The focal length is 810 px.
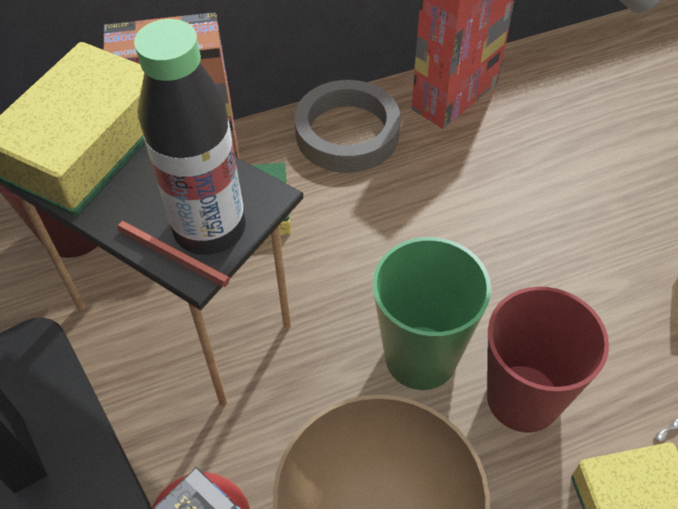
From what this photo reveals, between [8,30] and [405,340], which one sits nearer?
[405,340]

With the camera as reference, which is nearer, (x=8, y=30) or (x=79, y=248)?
(x=79, y=248)

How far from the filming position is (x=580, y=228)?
72.9 cm

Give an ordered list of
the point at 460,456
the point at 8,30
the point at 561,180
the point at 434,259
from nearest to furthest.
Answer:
the point at 460,456 < the point at 434,259 < the point at 561,180 < the point at 8,30

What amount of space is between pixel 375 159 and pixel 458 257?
204mm

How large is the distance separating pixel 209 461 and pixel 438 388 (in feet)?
0.608

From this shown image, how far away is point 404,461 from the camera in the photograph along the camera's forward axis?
59.3 centimetres

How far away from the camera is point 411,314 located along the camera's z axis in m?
0.653

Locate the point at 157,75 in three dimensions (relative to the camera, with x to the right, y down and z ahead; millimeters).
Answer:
(-88, -87, 394)

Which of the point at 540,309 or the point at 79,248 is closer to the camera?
the point at 540,309

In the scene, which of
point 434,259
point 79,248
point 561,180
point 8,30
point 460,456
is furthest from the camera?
point 8,30

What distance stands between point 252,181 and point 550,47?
0.474 metres

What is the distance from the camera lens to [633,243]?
719 mm

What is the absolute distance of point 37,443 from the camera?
60.6 centimetres

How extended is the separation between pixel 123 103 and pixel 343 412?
0.259 m

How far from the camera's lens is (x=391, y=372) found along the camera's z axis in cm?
64.0

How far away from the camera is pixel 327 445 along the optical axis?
583mm

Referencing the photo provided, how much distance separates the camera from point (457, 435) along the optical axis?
0.556 meters

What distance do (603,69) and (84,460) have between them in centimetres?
63.3

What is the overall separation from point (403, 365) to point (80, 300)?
277 millimetres

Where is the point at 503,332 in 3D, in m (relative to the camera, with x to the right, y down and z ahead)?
(0.122, 0.058, 0.601)

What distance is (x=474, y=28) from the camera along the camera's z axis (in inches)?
28.60

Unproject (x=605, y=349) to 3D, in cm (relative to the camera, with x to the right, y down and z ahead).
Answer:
(18.1, 6.4, 54.9)
